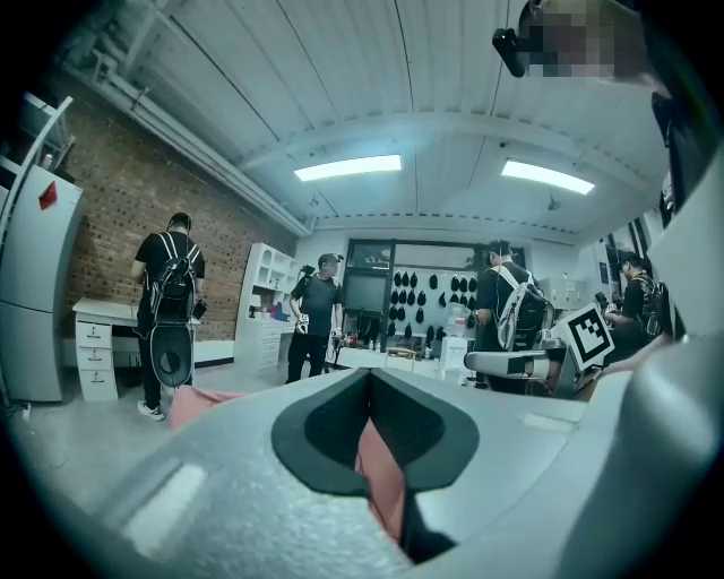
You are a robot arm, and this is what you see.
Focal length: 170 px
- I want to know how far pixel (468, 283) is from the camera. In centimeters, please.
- 291.2 centimeters.
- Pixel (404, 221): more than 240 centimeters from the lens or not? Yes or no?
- Yes.
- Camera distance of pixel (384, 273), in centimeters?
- 334.0 centimeters.
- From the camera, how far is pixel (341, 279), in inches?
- 132.4 inches.
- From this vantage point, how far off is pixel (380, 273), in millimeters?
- 3356 millimeters.
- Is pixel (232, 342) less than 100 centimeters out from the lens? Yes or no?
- No.
